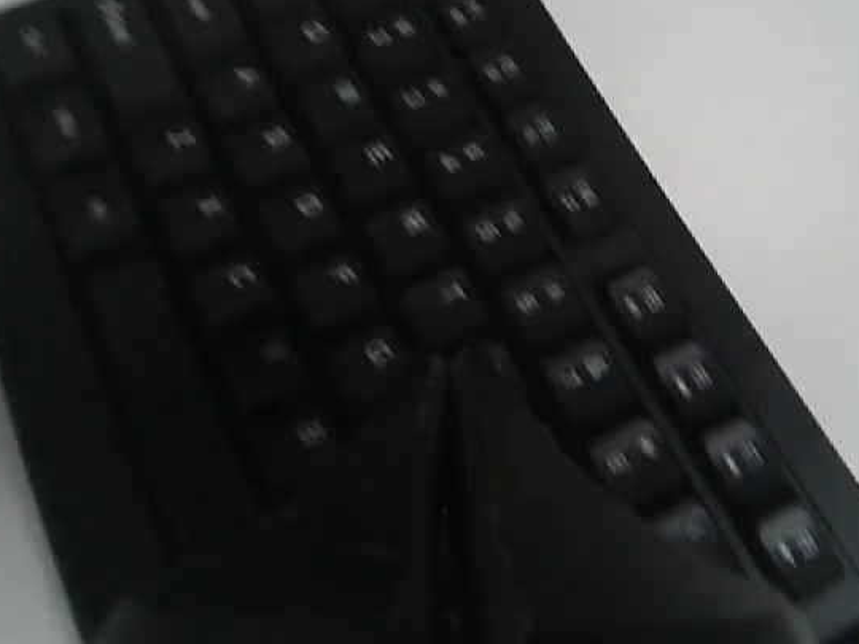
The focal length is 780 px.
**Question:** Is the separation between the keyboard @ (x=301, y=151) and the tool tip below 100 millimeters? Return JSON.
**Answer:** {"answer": true}

